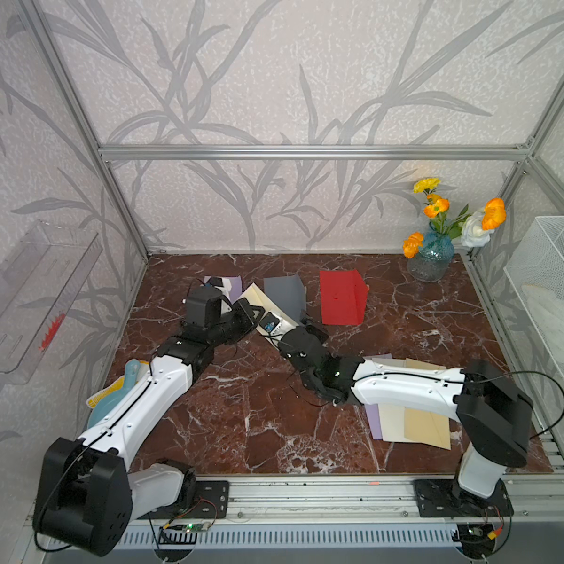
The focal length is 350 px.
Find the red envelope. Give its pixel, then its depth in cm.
(344, 293), 112.3 cm
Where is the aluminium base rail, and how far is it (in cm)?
(540, 499), 76.5 cm
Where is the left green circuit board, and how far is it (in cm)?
(192, 528), 71.5 cm
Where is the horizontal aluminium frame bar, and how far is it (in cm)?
(108, 154), 95.0 cm
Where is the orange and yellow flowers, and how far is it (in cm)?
(474, 229), 82.9 cm
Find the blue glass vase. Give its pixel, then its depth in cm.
(432, 261), 107.5 cm
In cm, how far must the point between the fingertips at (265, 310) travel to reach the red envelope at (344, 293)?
37.9
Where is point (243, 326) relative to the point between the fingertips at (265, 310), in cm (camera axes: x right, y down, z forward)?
-3.9, 2.5, -9.2
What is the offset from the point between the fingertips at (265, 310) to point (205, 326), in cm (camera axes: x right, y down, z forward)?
-9.2, 1.3, -19.9
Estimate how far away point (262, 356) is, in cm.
97.7
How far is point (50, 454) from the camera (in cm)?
40.8
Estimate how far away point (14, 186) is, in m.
0.71
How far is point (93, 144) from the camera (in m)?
0.93
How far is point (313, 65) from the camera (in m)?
0.82
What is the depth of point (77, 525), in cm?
40.4
